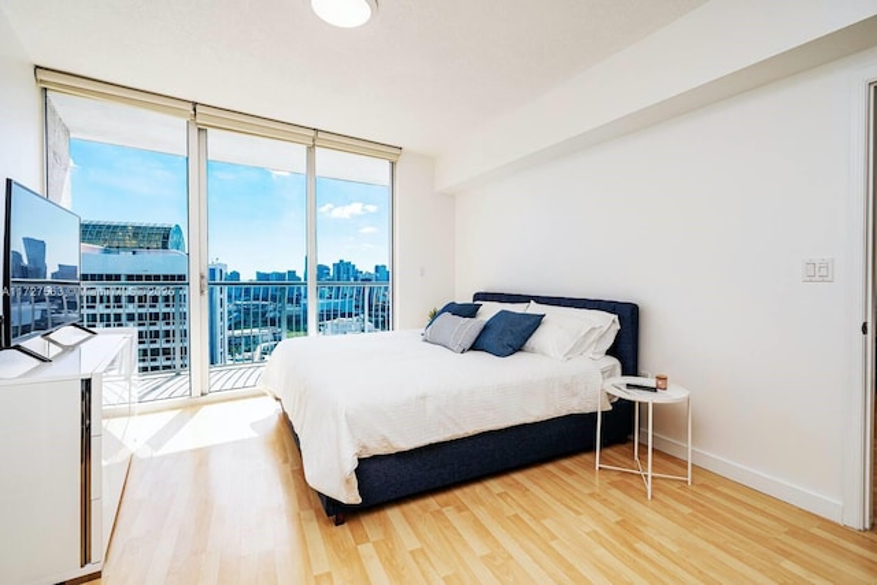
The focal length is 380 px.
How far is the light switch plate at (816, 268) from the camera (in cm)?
181.9
